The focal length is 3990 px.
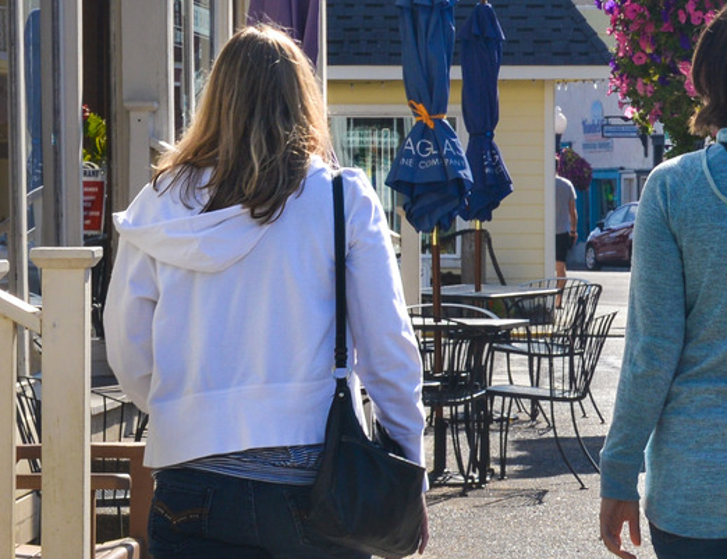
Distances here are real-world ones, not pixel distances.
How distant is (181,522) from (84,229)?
1236 cm

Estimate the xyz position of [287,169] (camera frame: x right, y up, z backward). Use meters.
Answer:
(-0.14, 0.21, -7.53)

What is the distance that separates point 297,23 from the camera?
19304 mm

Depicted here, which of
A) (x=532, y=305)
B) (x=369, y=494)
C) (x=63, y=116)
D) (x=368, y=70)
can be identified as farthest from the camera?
(x=368, y=70)

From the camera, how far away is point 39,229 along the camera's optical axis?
18.1 m

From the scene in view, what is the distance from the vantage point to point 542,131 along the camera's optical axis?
46.8 m

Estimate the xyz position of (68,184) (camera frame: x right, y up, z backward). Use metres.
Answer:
(-1.37, 0.44, -18.47)

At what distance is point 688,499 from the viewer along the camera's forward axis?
23.7ft

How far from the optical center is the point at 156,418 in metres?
7.57

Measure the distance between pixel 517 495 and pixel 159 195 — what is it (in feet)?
42.1

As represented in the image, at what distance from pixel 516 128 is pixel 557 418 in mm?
19396

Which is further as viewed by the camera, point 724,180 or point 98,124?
point 98,124

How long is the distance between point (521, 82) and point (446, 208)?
24.4m

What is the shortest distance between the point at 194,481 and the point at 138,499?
4.52m

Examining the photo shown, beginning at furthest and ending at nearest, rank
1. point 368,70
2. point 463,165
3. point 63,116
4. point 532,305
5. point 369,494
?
point 368,70
point 532,305
point 463,165
point 63,116
point 369,494

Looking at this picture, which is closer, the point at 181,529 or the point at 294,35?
the point at 181,529

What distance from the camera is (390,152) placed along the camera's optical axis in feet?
153

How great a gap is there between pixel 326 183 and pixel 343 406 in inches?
18.8

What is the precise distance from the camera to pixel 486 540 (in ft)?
57.8

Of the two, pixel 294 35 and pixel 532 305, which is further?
pixel 532 305

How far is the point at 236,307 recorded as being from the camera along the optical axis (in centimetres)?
745

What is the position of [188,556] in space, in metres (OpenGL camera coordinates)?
(-0.32, -0.51, -7.37)

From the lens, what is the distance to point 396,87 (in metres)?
46.3
